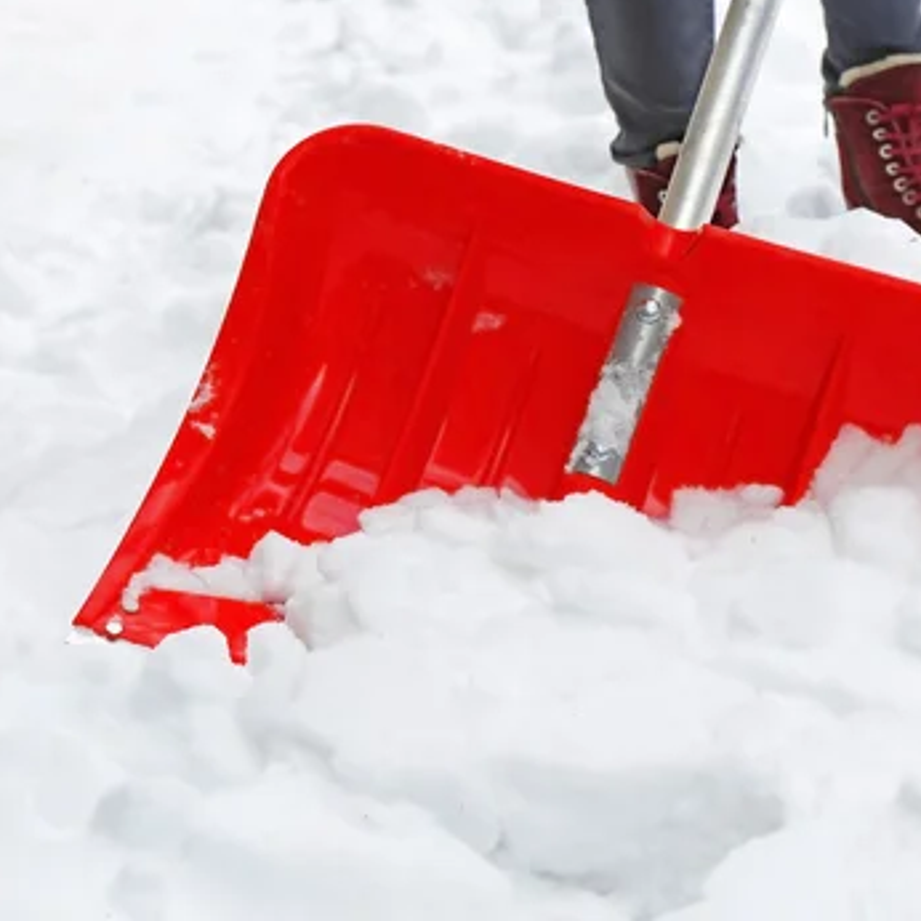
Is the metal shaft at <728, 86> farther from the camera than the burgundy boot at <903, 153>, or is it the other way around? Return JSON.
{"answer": "burgundy boot"}
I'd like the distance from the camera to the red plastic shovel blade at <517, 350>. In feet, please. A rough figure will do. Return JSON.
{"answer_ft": 5}
